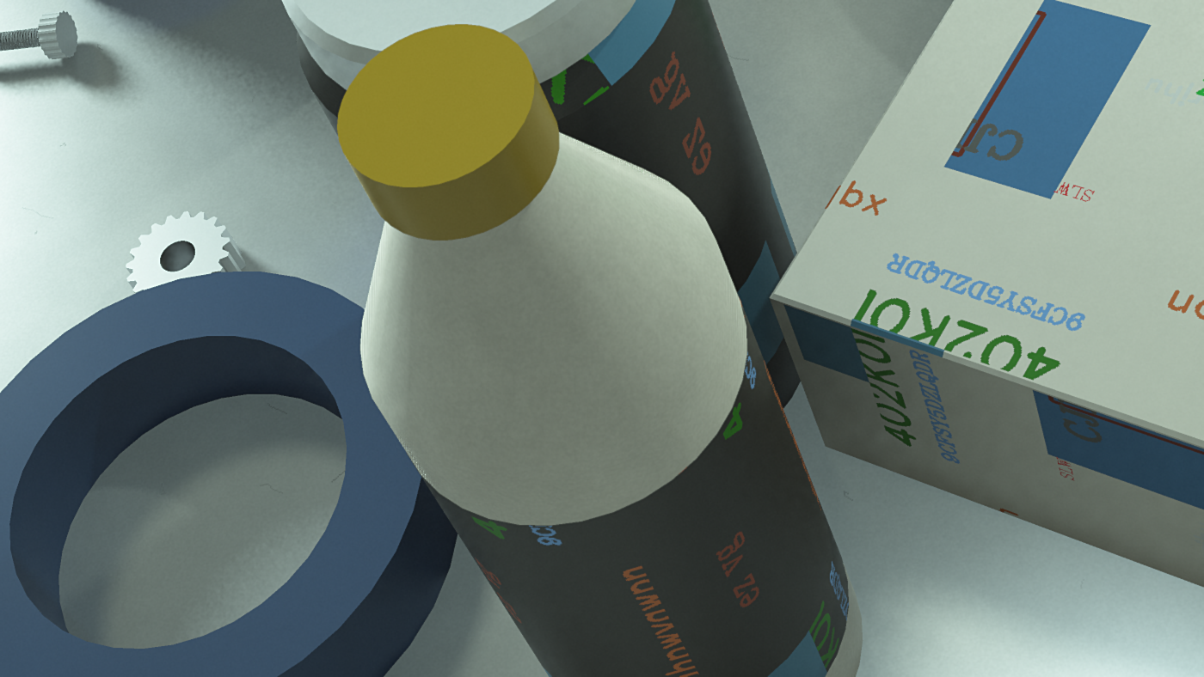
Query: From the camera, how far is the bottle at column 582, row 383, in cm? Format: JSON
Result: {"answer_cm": 38.2}
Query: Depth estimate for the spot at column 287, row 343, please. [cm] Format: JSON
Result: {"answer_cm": 54.2}
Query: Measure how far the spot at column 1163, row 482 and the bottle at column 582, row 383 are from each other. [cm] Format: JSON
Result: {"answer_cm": 12.7}
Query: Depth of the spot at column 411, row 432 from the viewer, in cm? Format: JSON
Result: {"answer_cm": 39.6}
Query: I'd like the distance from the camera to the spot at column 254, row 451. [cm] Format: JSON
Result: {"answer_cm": 55.9}
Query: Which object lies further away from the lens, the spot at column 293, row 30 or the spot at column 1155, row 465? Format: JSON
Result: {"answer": "spot at column 293, row 30"}
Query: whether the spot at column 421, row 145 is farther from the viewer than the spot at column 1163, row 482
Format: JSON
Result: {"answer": false}
